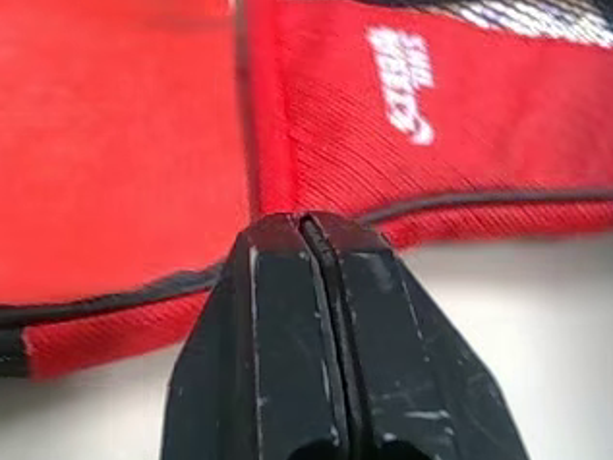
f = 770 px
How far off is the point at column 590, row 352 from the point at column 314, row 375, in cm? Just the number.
15.4
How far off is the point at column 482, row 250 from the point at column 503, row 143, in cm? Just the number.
2.8
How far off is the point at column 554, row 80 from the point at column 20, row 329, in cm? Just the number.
15.2
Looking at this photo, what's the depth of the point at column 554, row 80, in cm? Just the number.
21.2
